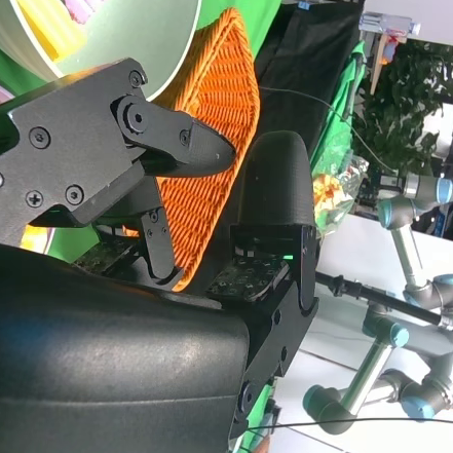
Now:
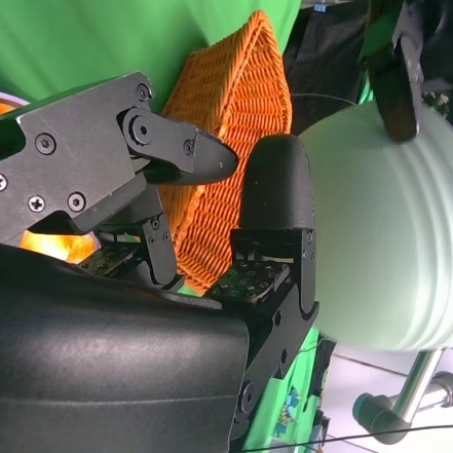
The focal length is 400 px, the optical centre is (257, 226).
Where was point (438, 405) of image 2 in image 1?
[384, 400]
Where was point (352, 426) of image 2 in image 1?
[299, 415]
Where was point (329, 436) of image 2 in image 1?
[277, 423]
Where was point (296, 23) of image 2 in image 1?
[276, 19]
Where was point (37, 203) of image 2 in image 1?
moved
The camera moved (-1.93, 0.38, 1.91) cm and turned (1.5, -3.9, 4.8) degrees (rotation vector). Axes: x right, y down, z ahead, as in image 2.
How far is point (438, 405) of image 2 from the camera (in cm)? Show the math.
In image 1: (384, 400)
Lens distortion: small
With the camera's turn undone = (384, 400) rotated by (-1.5, 3.9, -4.8) degrees = (432, 404)
Shift in x = 432 - 438 = -6 px, too small to triangulate
Estimated depth ≈ 152.5 cm
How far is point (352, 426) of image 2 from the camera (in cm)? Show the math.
In image 1: (299, 415)
Lens distortion: small
With the camera's turn undone = (299, 415) rotated by (-1.5, 3.9, -4.8) degrees = (344, 425)
Shift in x = 344 - 352 = -8 px, too small to triangulate
Estimated depth ≈ 176.0 cm
